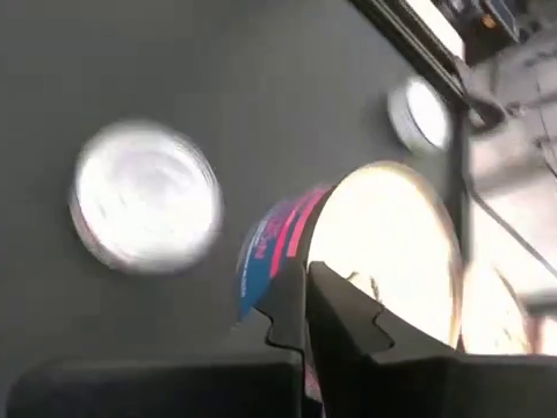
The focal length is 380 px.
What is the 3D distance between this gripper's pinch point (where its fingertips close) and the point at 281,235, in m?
0.02

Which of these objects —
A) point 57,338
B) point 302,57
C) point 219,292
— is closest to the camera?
point 57,338

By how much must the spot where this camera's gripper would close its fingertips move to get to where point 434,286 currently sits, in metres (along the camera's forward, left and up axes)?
(0.034, -0.051, -0.010)

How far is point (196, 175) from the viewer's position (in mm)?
238

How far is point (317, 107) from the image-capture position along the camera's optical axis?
0.38 meters

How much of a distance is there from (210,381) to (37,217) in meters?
0.21

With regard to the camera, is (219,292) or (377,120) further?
(377,120)

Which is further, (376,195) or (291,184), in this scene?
(291,184)

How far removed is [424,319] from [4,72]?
0.836 feet

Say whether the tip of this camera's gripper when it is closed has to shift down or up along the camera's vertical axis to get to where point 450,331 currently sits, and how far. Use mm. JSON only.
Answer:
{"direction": "down", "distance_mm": 28}

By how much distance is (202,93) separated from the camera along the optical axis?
11.66 inches

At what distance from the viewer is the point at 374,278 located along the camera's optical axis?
12.9 centimetres

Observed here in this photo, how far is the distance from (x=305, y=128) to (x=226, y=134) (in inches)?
3.65

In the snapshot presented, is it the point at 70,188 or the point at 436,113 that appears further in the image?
the point at 436,113

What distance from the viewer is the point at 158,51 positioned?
0.28 metres

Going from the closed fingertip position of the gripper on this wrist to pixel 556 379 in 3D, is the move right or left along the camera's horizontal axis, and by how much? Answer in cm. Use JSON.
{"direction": "right", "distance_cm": 1.7}

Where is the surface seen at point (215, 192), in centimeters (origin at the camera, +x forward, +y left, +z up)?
(28.2, 4.8, 1.3)

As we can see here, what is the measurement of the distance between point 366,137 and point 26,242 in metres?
0.34

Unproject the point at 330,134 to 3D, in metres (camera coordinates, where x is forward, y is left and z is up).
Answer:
(0.384, -0.052, 0.076)

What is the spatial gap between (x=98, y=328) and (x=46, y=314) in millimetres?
28

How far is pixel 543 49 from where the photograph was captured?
3143 millimetres

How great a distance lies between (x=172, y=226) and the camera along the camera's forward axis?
21.9 centimetres

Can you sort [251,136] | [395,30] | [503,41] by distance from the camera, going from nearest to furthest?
[251,136] < [395,30] < [503,41]

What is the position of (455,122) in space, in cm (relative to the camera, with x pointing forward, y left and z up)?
(56.4, -26.4, 12.9)

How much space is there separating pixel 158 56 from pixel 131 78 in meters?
0.03

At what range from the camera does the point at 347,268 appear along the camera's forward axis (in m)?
0.12

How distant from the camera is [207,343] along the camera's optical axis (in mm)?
249
